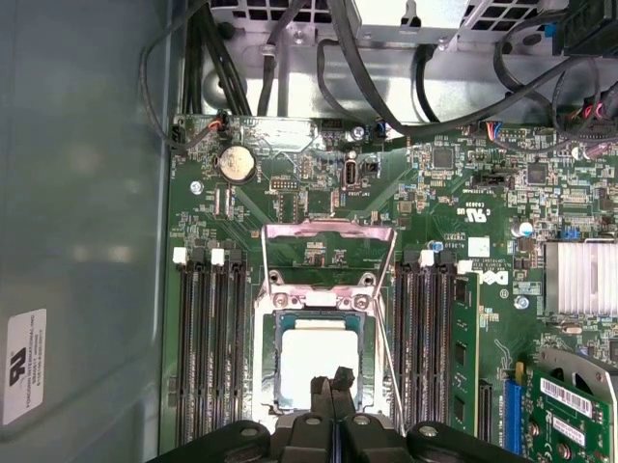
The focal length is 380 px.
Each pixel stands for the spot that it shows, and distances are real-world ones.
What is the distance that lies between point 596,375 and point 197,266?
0.199 metres

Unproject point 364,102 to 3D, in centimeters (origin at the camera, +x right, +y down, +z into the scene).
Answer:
(3.6, -8.6, 24.5)

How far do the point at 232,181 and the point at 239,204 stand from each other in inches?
0.56

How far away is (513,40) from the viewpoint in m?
0.251

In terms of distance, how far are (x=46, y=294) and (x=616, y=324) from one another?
29.7 centimetres

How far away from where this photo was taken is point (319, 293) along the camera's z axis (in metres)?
0.221

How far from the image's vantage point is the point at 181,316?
0.716 ft

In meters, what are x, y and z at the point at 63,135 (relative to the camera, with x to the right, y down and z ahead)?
(-0.083, -0.035, 0.129)

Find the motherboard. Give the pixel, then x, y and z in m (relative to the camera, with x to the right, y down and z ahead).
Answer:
(291, 193), at (-0.010, -0.026, 0.229)

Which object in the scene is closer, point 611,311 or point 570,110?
point 611,311

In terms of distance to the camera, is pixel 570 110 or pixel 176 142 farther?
pixel 570 110

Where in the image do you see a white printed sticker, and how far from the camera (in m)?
[24, 352], 0.111 m

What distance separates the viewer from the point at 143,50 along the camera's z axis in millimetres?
191

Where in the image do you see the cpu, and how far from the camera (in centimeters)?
(314, 350), 21.7 centimeters

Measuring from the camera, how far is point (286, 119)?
0.231m

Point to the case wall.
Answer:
(88, 193)

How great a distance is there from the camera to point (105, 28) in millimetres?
155

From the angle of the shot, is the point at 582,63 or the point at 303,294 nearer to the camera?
the point at 303,294

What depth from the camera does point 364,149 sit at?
0.758ft

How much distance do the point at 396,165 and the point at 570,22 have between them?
0.106 meters

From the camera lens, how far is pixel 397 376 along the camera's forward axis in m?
0.224
